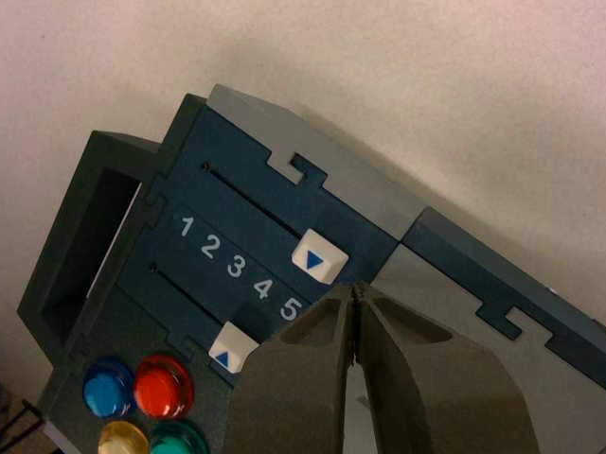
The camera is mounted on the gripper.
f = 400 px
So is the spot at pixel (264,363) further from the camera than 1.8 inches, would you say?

Yes

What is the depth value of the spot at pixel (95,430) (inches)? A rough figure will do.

Maybe 9 inches.

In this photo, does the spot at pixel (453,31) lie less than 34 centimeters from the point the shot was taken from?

Yes

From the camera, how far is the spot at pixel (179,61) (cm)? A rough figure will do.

27 centimeters from the camera.

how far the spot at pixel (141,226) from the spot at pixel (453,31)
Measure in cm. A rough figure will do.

19 centimeters or so.

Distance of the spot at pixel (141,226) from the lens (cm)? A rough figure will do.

I'd say 19 centimeters.

